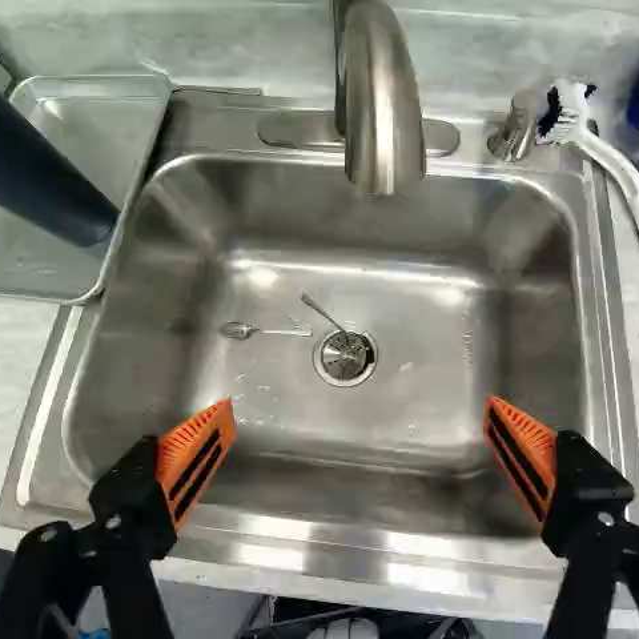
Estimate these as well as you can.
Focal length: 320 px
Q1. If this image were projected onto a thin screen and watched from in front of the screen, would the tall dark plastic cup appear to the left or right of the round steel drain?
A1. left

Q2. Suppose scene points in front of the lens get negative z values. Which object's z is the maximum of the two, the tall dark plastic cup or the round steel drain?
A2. the tall dark plastic cup

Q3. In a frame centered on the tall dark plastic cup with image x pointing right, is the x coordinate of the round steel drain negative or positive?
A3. positive

